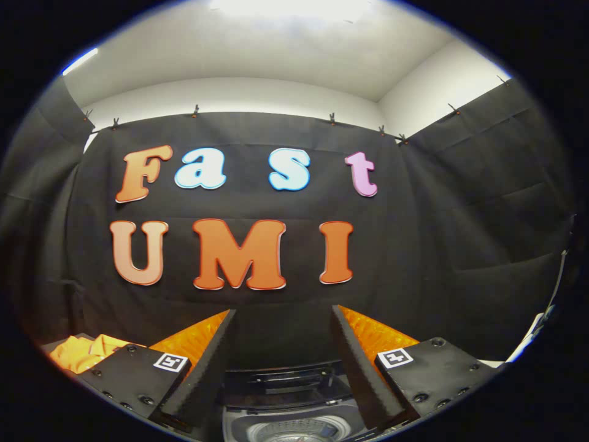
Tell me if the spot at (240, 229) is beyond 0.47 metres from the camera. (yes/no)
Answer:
yes
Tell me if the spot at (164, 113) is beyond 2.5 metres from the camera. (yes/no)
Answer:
no
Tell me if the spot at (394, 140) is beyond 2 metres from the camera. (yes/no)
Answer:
no
